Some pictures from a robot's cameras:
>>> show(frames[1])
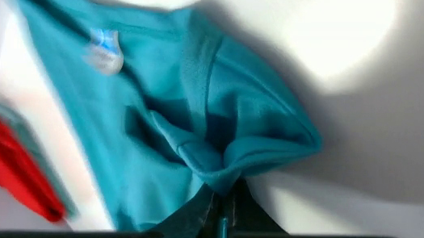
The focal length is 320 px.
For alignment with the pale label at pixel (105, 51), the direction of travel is left.
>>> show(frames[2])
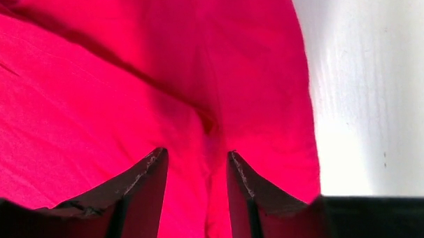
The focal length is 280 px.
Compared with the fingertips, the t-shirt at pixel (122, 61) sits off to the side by 4.7 cm left.
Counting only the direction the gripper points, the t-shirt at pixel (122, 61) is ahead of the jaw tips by 6.0 cm.
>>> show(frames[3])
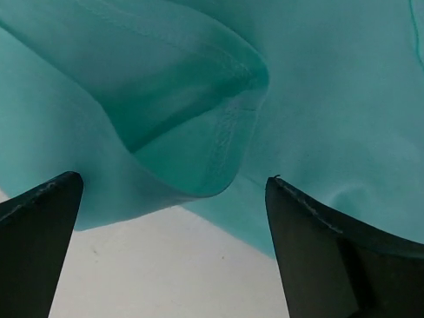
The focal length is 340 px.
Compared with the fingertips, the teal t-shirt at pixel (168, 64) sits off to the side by 0.3 cm left.
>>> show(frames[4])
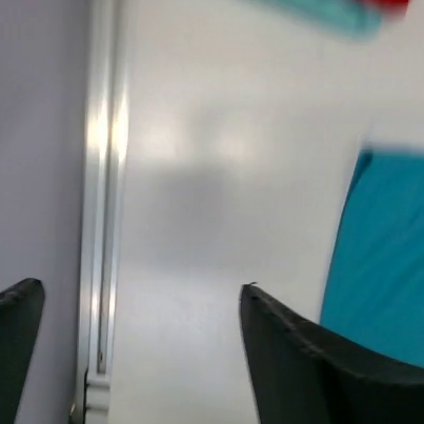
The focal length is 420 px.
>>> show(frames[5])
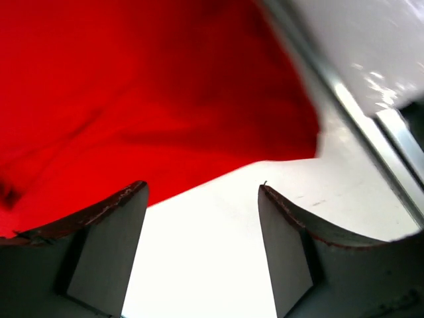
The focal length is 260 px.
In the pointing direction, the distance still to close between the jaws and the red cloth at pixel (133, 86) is 9.3 cm.
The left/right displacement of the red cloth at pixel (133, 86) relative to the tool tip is 5.7 cm left.
